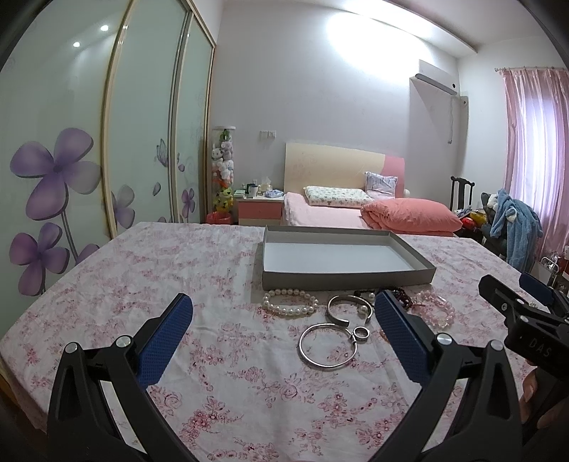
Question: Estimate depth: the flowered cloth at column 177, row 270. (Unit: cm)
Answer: The depth is 35.8 centimetres.

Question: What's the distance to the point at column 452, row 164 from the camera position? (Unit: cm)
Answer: I'd estimate 241.4 centimetres.

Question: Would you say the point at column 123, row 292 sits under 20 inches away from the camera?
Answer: yes

